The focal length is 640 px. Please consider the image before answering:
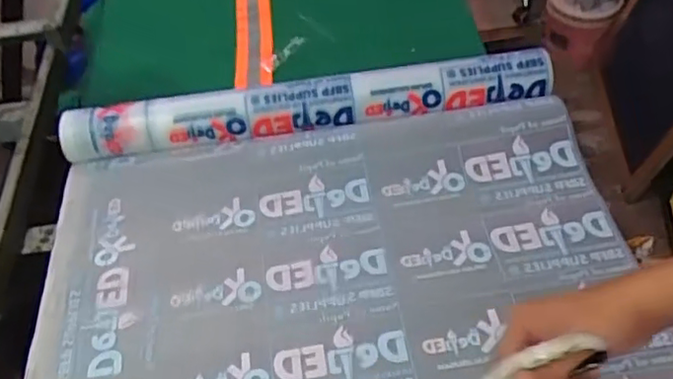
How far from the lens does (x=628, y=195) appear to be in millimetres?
1668

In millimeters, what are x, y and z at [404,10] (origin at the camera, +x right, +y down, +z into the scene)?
(126, -335, 1200)

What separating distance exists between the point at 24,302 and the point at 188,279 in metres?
0.19

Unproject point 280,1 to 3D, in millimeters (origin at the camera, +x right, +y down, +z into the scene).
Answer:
(-95, -320, 1093)

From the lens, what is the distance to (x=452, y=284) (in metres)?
0.66

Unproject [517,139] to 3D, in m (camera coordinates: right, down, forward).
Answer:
(0.212, -0.058, 0.752)

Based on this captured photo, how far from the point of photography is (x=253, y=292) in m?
0.66

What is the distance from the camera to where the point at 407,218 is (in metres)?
0.72

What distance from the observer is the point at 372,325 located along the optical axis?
627mm

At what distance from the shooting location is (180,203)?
753mm

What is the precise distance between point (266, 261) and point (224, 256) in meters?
0.05

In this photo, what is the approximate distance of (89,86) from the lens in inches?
42.51

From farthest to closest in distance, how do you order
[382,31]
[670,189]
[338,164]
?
[670,189], [382,31], [338,164]

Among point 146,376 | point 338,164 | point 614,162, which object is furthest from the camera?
point 614,162

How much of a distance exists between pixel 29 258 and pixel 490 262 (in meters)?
0.52

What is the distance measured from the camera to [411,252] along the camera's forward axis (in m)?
0.69

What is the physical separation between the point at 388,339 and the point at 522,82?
1.235 feet

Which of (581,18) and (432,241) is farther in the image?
(581,18)

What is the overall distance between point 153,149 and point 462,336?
1.425 ft

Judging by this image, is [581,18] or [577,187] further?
[581,18]

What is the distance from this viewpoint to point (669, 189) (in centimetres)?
163.8

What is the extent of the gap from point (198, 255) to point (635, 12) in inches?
66.51

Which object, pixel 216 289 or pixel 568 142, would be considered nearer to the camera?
pixel 216 289
